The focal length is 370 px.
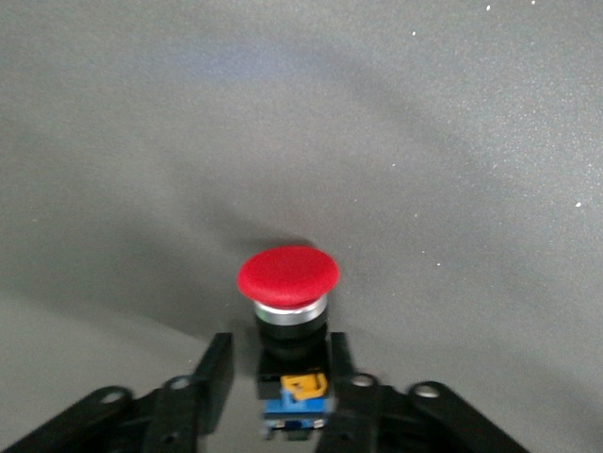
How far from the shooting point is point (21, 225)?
0.160 meters

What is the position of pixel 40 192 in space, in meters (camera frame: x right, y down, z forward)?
(-0.112, -0.016, 0.154)

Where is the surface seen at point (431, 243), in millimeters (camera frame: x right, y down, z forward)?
(55, 5, 157)

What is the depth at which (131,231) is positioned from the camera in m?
0.160

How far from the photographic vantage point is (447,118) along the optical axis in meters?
0.137

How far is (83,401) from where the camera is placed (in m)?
0.107

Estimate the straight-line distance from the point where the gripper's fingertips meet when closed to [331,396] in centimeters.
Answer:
3.0

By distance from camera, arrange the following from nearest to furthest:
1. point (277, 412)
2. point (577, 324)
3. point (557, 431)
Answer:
point (277, 412) → point (577, 324) → point (557, 431)

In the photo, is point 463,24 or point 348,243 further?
point 348,243

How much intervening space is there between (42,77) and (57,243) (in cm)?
7.0

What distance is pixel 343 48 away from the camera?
12.9 cm

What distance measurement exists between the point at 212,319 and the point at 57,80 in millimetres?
118

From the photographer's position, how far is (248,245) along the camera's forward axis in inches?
6.31

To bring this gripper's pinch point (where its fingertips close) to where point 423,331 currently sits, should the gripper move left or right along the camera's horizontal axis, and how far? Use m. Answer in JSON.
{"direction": "right", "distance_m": 0.067}

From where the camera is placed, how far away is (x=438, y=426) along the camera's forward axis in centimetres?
9.6

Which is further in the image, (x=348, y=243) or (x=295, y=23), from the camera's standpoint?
(x=348, y=243)

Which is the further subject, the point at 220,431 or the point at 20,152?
the point at 220,431

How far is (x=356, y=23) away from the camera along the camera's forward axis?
0.413 ft

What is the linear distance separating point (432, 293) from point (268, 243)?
7.8cm

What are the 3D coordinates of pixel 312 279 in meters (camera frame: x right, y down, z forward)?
(0.003, 0.018, 0.134)

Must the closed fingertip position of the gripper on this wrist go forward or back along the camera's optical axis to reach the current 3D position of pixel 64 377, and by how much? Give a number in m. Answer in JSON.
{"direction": "forward", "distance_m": 0.030}

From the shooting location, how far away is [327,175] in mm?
147

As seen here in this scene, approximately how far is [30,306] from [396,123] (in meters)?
0.190

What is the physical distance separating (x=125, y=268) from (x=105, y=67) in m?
0.085

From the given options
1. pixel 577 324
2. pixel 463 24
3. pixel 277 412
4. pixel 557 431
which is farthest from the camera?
pixel 557 431

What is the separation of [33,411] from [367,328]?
7.62 inches

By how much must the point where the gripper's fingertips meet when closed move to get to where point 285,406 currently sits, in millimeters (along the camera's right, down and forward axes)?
(3, 7, -20)
